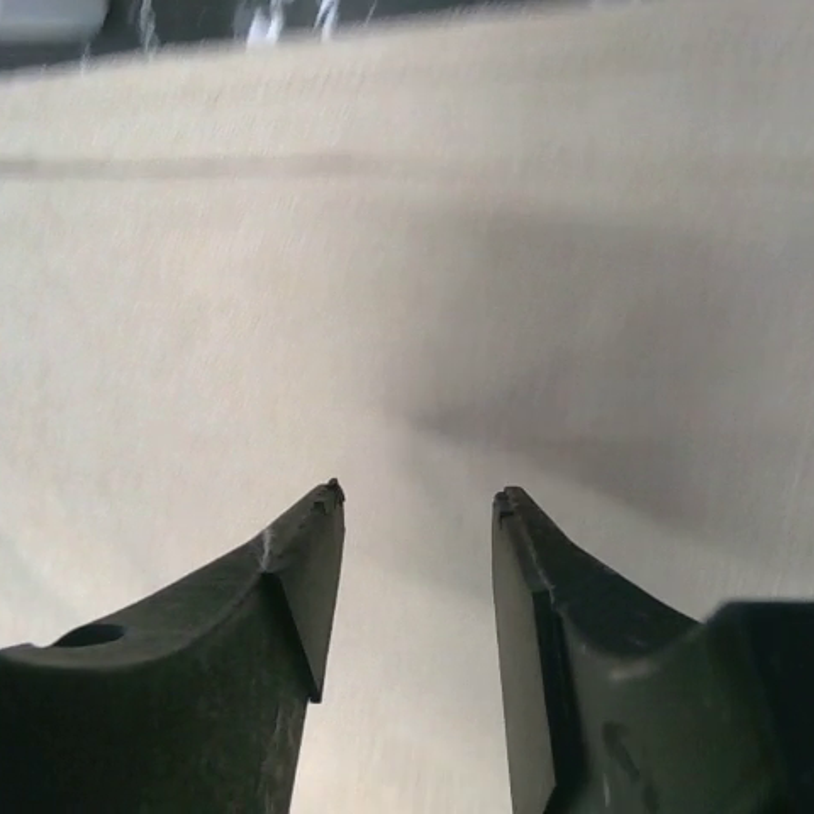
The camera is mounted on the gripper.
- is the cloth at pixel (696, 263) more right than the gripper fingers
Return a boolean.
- True
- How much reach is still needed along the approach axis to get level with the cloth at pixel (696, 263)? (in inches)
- About 0.9 in
